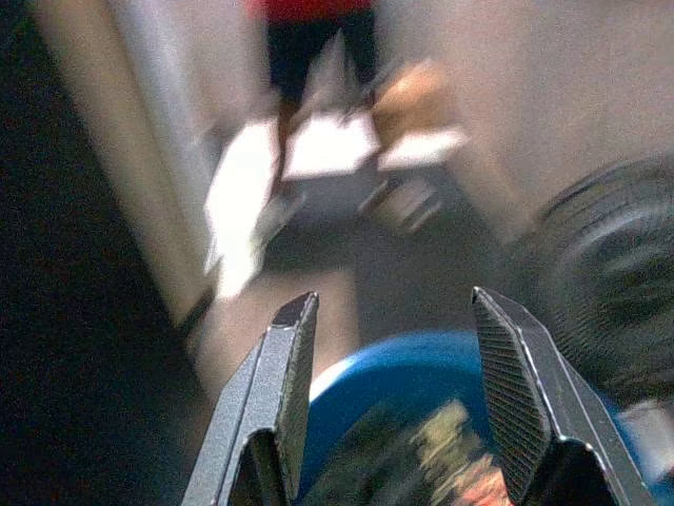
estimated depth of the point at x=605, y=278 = 57.0 centimetres.
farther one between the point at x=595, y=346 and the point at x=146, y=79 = The point at x=146, y=79.
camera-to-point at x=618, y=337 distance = 58.9 centimetres.
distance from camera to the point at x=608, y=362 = 59.6 centimetres.
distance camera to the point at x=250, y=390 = 7.5 centimetres.
